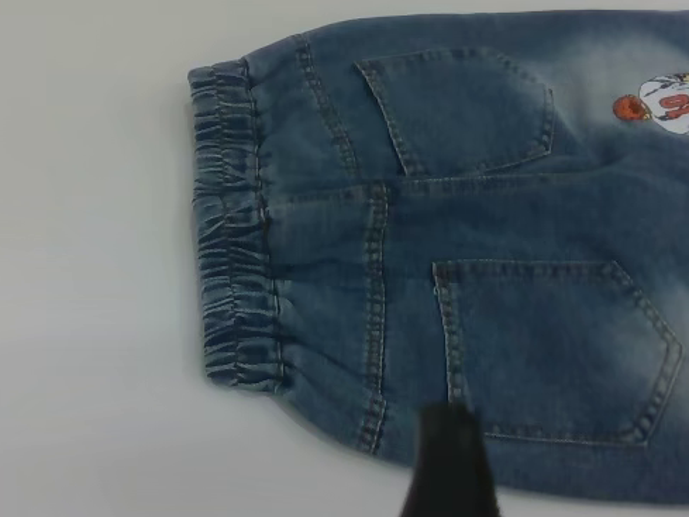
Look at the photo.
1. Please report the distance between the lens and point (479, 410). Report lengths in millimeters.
468 mm
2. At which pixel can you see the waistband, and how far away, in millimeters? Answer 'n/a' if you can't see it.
(236, 234), 521 mm
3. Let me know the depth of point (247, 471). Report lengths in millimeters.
448 mm
